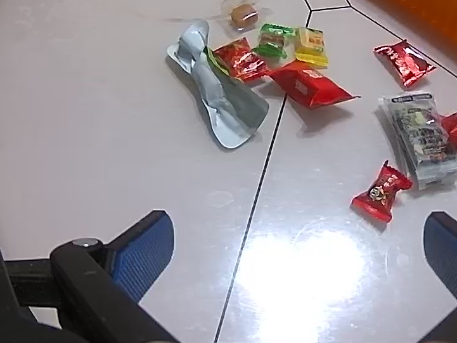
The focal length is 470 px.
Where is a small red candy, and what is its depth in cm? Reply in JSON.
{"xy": [379, 192], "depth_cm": 33.2}
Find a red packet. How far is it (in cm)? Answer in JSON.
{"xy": [404, 61], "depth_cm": 42.9}
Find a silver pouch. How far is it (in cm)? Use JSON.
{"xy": [218, 96], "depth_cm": 36.7}
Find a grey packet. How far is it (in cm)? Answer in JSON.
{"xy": [422, 137], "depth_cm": 35.9}
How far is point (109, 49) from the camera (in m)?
0.408
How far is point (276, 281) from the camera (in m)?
0.298
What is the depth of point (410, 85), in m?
0.416
